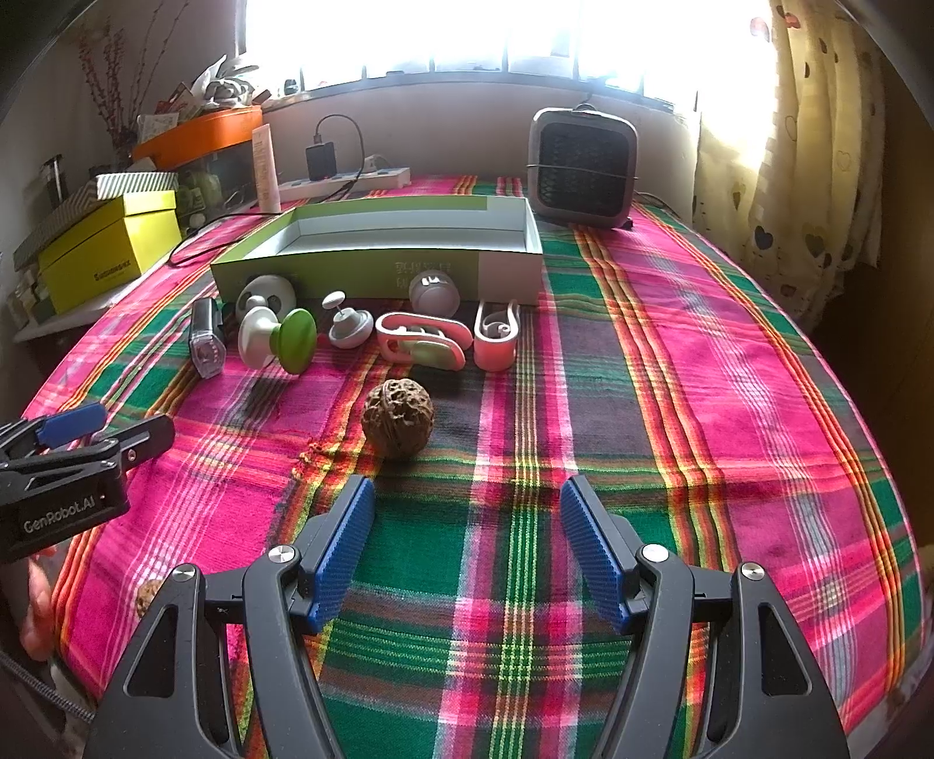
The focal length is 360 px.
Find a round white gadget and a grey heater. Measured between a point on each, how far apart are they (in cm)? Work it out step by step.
Round white gadget: pixel (434, 288), depth ~ 18.9 cm
Grey heater: pixel (580, 166), depth ~ 30.4 cm
Gap across the image ~ 22.3 cm
Depth gap = 30.4 - 18.9 = 11.5 cm
Total distance = sqrt(gap across the image**2 + depth gap**2) = sqrt(22.3**2 + 11.5**2) = 25.1 cm
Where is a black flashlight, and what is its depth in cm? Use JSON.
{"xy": [208, 345], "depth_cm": 16.2}
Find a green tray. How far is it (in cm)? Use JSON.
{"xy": [380, 271], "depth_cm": 20.9}
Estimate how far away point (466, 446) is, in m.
0.14
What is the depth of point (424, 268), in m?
0.20
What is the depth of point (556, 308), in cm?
21.6
